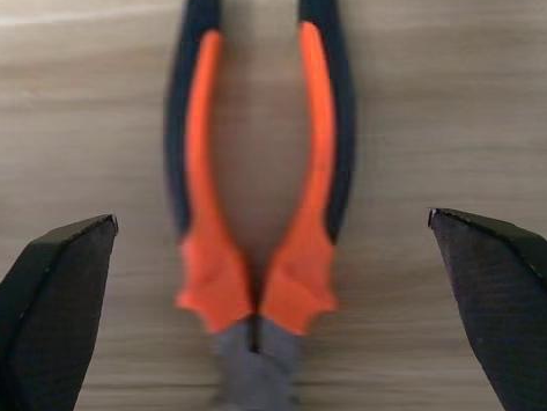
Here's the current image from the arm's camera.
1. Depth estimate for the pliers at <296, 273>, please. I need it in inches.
5.2 inches
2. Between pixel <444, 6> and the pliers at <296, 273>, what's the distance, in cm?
10.2 centimeters
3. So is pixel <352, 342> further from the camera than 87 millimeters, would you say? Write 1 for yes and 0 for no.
1
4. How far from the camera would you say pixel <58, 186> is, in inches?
5.9 inches
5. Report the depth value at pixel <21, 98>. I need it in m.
0.151 meters
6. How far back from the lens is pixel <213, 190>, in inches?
5.4 inches
